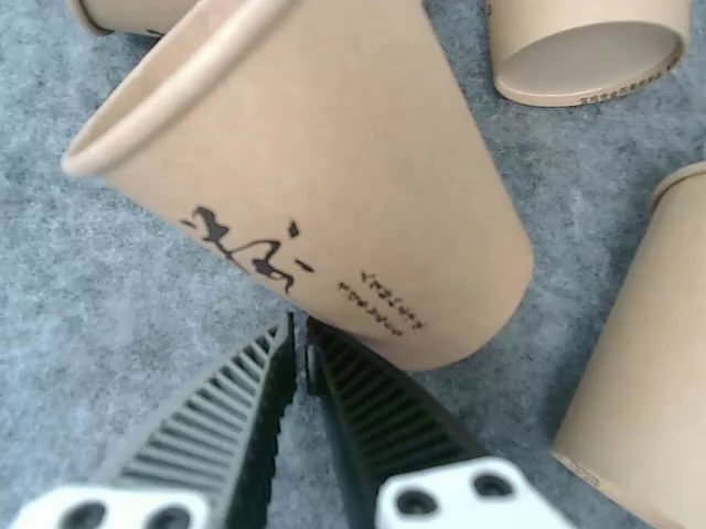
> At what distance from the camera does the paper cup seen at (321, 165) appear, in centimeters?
~7.5 centimeters.
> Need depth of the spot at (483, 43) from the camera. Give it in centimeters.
~17.3 centimeters.
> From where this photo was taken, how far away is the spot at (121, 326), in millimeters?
~135 millimeters.
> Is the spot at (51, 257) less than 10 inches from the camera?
Yes.
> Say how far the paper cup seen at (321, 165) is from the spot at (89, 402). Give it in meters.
~0.097 meters.
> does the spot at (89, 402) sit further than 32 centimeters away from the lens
No.
